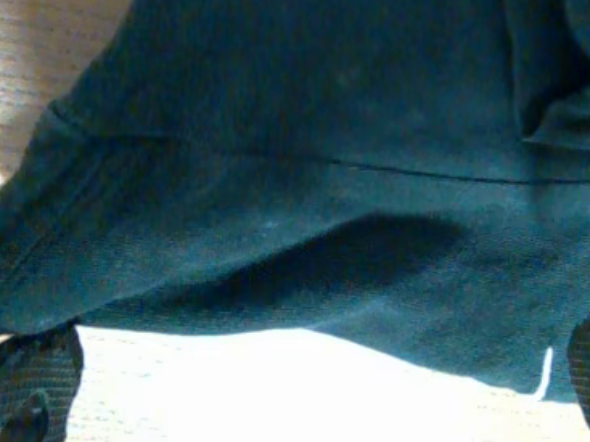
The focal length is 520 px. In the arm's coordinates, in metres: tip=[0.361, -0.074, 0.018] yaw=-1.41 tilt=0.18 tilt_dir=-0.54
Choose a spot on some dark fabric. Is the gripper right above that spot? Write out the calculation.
Dark fabric: pixel (439, 126)
Where the gripper would land: (309, 270)
Error right in the image ≈ 0.028 m
Error up in the image ≈ 0.034 m
Image right, in the arm's axes = (cos(yaw), sin(yaw)) = (cos(-1.41), sin(-1.41)) = (0.160, -0.987)
Image up, in the arm's axes = (-sin(yaw), cos(yaw)) = (0.987, 0.160)
Move = error right × image right + error up × image up = 0.028 × (0.160, -0.987) + 0.034 × (0.987, 0.160) = (0.038, -0.022) m
New position = tip + move = (0.361, -0.074) + (0.038, -0.022) = (0.399, -0.096) m
Distance to move = √(0.038² + (-0.022)²) = 0.044 m
Lined up (within 0.02 m)? 0.044 ≥ 0.02, so no
